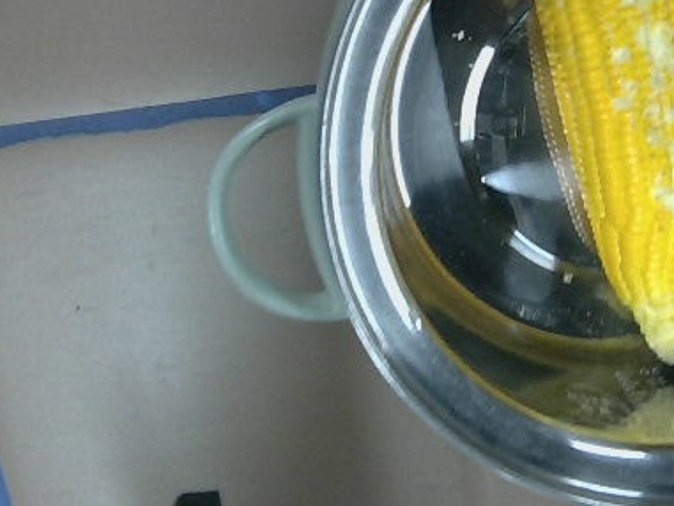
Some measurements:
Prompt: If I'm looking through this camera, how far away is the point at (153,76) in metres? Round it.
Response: 0.37m.

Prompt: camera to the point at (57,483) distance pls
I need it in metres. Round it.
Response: 0.43m.

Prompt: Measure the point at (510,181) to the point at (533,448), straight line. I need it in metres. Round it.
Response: 0.12m.

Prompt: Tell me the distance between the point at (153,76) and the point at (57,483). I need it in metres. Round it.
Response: 0.21m.

